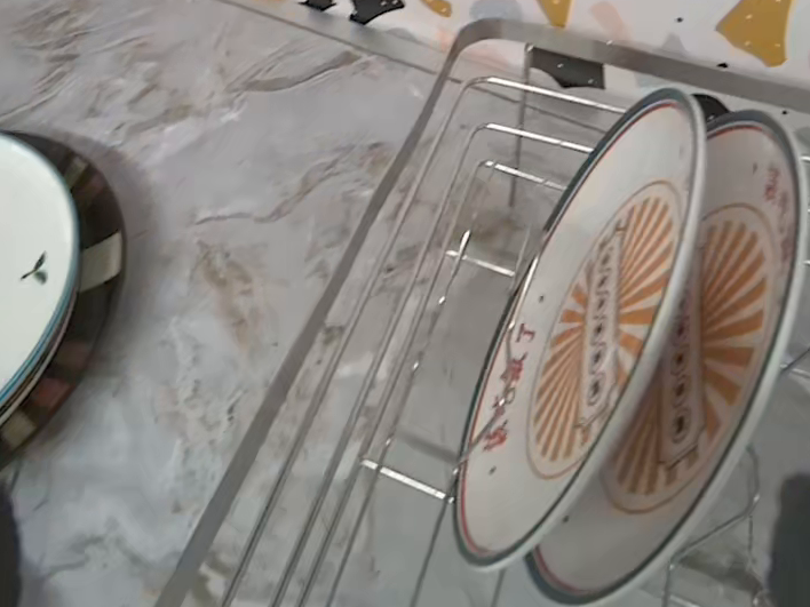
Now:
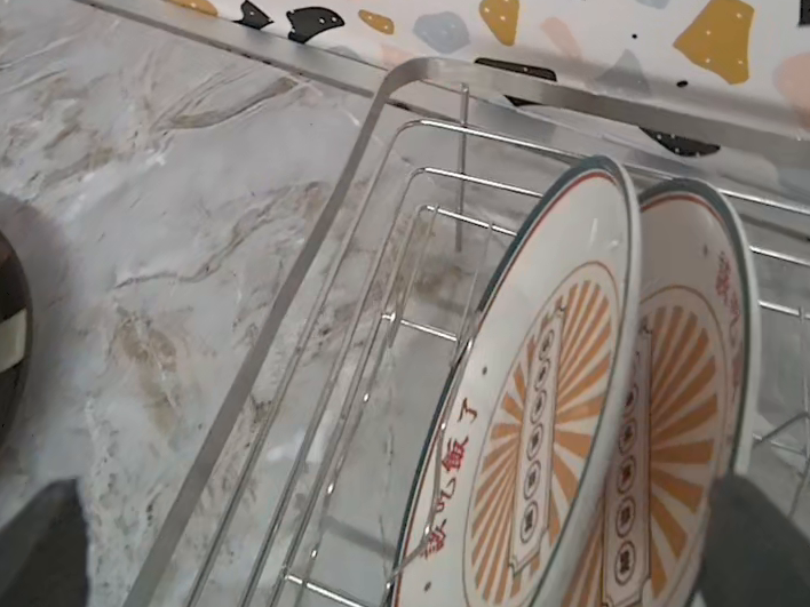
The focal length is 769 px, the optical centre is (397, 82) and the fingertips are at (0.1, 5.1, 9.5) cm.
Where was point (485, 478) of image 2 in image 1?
[549, 378]
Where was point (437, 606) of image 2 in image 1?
[501, 478]
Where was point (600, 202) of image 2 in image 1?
[667, 128]
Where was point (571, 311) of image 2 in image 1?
[631, 226]
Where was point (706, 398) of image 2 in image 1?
[755, 309]
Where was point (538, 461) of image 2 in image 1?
[603, 342]
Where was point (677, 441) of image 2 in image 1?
[726, 343]
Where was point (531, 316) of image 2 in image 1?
[588, 243]
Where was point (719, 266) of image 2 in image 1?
[776, 182]
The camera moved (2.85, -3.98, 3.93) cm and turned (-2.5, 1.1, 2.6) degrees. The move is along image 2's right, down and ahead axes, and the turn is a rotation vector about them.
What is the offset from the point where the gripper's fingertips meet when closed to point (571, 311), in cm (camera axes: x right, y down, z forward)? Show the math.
Same point in image 1: (631, 226)
Lens distortion: small
Corrected for the turn = (631, 226) rotated by (2.5, -1.1, -2.6) degrees = (619, 181)
Shift in y = 181 - 311 = -130 px
Pixels from centre = 181 - 82 = 99 px
Depth = (focal length * move down - pixels from centre * move ahead) / shift = (769 * (-3.98) - 99 * 3.93) / (-130) = (-3060.62 - 389.07) / (-130) = -3449.69 / (-130) = 26.5 cm
Right of the camera ≈ 6.0 cm
Down from the camera ≈ 7.4 cm
From the fingertips = (right, down, depth) - fingertips = (6.0, 7.4, 26.5) - (0.1, 5.1, 9.5) = (5.9, 2.3, 17.0) cm
If I closed now, would that point be between the fingertips? no
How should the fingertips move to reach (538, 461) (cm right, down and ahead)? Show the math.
Same point in image 1: (603, 342)
Lens distortion: small
Corrected for the turn = (603, 342) rotated by (2.5, -1.1, -2.6) degrees = (595, 295)
Shift in y = 295 - 461 = -166 px
Pixels from centre = 295 - 82 = 213 px
Depth = (focal length * move down - pixels from centre * move ahead) / shift = (769 * (-3.98) - 213 * 3.93) / (-166) = (-3060.62 - 837.09) / (-166) = -3897.71 / (-166) = 23.5 cm
Right of the camera ≈ 4.3 cm
Down from the camera ≈ 10.8 cm
From the fingertips = (right, down, depth) - fingertips = (4.3, 10.8, 23.5) - (0.1, 5.1, 9.5) = (4.2, 5.7, 14.0) cm
If I closed now, would that point be between the fingertips? no
